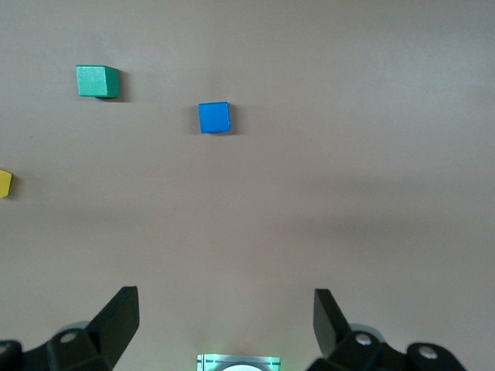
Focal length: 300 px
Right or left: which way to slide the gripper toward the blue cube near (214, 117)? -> Left.
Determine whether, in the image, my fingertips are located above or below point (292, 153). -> Below.
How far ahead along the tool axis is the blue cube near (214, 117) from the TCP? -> 36.5 centimetres.
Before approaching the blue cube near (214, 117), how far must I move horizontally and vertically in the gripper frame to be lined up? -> 4.5 centimetres to the left; 13.6 centimetres up.
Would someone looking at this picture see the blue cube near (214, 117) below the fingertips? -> No.
